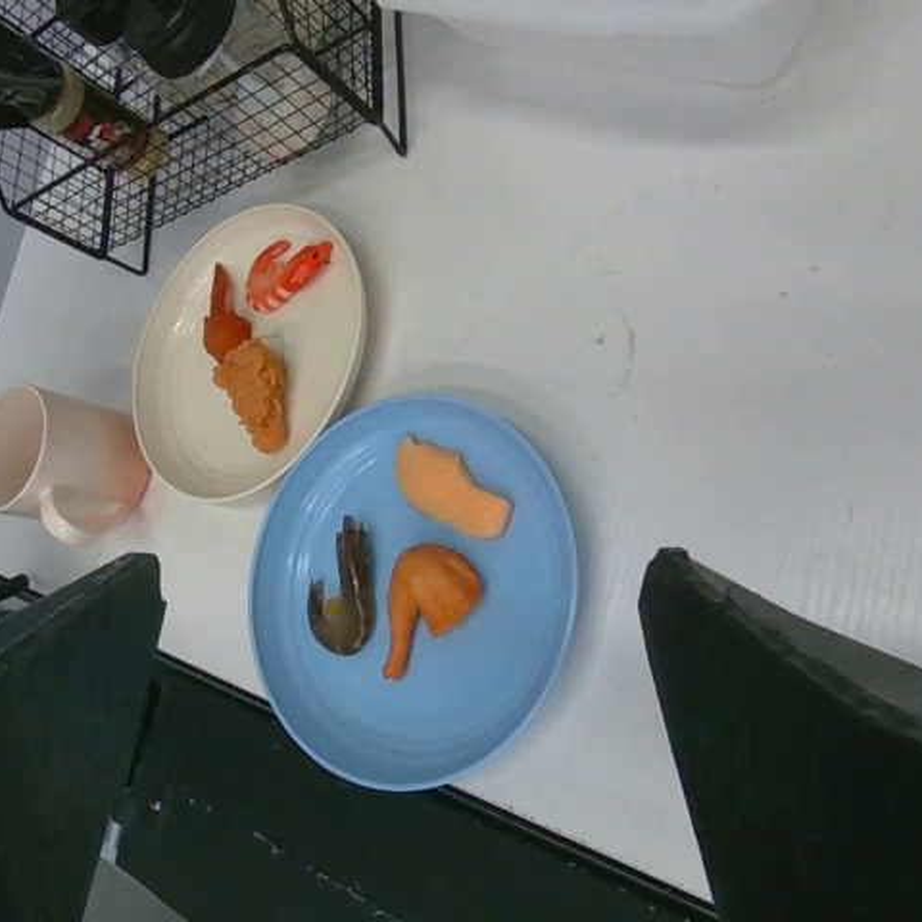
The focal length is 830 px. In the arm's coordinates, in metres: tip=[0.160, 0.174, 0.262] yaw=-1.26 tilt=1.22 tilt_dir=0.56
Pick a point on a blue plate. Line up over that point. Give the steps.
Blue plate: pixel (398, 734)
Spot straight below the gripper: (738, 639)
Offset right in the picture ≈ -0.169 m
Offset up in the picture ≈ -0.043 m
Picture right, in the arm's axes = (cos(yaw), sin(yaw)) = (cos(-1.26), sin(-1.26)) = (0.306, -0.952)
Picture up, in the arm's axes = (-sin(yaw), cos(yaw)) = (0.952, 0.306)
Move = offset right × picture right + offset up × picture up = -0.169 × (0.306, -0.952) + (-0.043) × (0.952, 0.306) = (-0.093, 0.148) m
New position = tip + move = (0.160, 0.174) + (-0.093, 0.148) = (0.067, 0.322) m
Length of the move = √((-0.093)² + 0.148²) = 0.175 m
Lined up to begin with (within 0.02 m)? 0.175 ≥ 0.02, so no
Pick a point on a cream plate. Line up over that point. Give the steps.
Cream plate: pixel (206, 460)
Spot straight below the gripper: (738, 639)
Offset right in the picture ≈ -0.324 m
Offset up in the picture ≈ 0.127 m
Picture right, in the arm's axes = (cos(yaw), sin(yaw)) = (cos(-1.26), sin(-1.26)) = (0.306, -0.952)
Picture up, in the arm's axes = (-sin(yaw), cos(yaw)) = (0.952, 0.306)
Move = offset right × picture right + offset up × picture up = -0.324 × (0.306, -0.952) + 0.127 × (0.952, 0.306) = (0.022, 0.347) m
New position = tip + move = (0.160, 0.174) + (0.022, 0.347) = (0.182, 0.521) m
Length of the move = √(0.022² + 0.347²) = 0.348 m
Lined up to begin with (within 0.02 m)? 0.348 ≥ 0.02, so no
